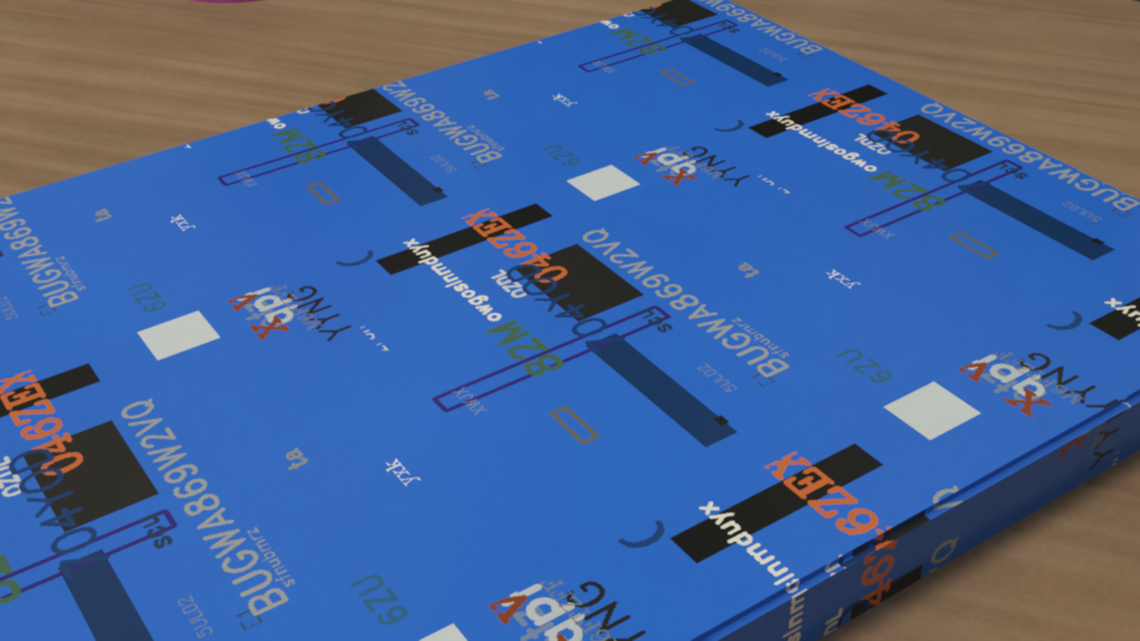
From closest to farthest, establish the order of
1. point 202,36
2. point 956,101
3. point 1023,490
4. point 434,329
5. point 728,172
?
1. point 1023,490
2. point 434,329
3. point 728,172
4. point 956,101
5. point 202,36

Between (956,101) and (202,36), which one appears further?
(202,36)

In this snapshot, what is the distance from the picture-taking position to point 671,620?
0.151 m

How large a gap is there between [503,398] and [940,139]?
3.97 inches

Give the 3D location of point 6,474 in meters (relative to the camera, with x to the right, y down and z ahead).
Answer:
(-0.070, 0.019, 0.173)

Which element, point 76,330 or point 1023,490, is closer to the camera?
point 1023,490

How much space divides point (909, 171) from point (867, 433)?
0.229 feet

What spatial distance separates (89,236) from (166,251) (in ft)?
0.047

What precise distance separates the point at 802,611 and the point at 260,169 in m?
0.126

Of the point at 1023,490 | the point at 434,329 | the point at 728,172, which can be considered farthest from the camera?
the point at 728,172

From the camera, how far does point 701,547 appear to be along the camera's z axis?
0.523 ft

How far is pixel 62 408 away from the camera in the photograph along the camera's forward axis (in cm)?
18.3

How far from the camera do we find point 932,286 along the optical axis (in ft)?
0.663

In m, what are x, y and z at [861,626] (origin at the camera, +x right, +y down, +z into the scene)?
(0.034, 0.036, 0.164)

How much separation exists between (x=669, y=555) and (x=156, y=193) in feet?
0.385

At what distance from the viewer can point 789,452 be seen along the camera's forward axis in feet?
0.567

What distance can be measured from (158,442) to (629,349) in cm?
6.3

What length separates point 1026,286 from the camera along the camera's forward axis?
20.2 cm

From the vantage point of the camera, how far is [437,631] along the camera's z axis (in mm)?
150

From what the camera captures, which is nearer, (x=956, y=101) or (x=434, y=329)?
(x=434, y=329)

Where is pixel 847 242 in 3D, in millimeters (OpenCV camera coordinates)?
(43, -12, 212)

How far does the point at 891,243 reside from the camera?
21.2 cm

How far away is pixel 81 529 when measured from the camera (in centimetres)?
16.4
